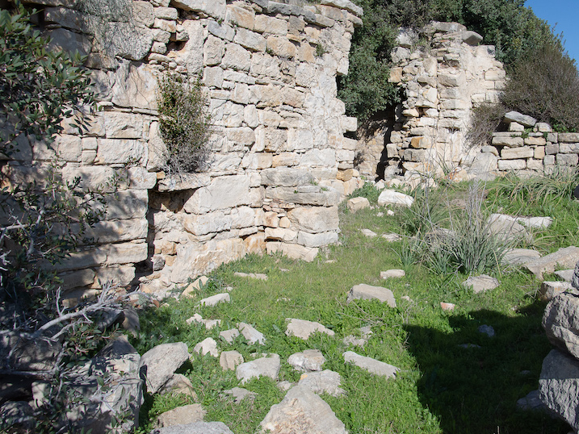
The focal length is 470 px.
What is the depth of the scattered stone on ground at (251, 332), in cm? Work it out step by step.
Edges: (237, 324), (263, 344)
Physical span ≈ 26.7 cm
Apparent span = √((263 - 237)² + (344 - 324)²) = 33 px
Distance = focal length × physical span / apparent span = 470 × 26.7 / 33 = 380.3 cm
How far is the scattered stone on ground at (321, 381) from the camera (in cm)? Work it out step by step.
Edges: (297, 383), (344, 390)
Physical span ≈ 33.9 cm
Apparent span = √((344 - 297)² + (390 - 383)²) = 48 px
Distance = focal length × physical span / apparent span = 470 × 33.9 / 48 = 331.9 cm
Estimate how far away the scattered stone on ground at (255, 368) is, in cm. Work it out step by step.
Edges: (236, 371), (280, 365)
Physical span ≈ 32.8 cm
Apparent span = √((280 - 236)² + (371 - 365)²) = 44 px
Distance = focal length × physical span / apparent span = 470 × 32.8 / 44 = 350.4 cm
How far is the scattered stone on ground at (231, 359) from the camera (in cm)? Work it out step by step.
Edges: (219, 360), (244, 360)
Physical span ≈ 18.7 cm
Apparent span = 244 - 219 = 25 px
Distance = focal length × physical span / apparent span = 470 × 18.7 / 25 = 351.6 cm
